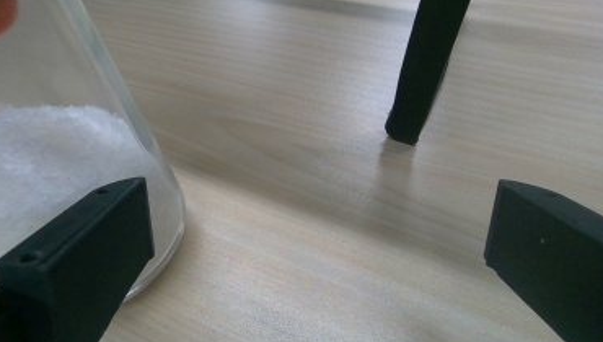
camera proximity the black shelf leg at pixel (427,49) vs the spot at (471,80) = black shelf leg at pixel (427,49)
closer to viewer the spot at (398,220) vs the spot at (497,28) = spot at (398,220)
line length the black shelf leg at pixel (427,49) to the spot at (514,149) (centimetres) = 7
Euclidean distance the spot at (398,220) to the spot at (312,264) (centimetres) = 4
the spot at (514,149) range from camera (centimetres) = 17
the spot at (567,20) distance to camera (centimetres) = 25
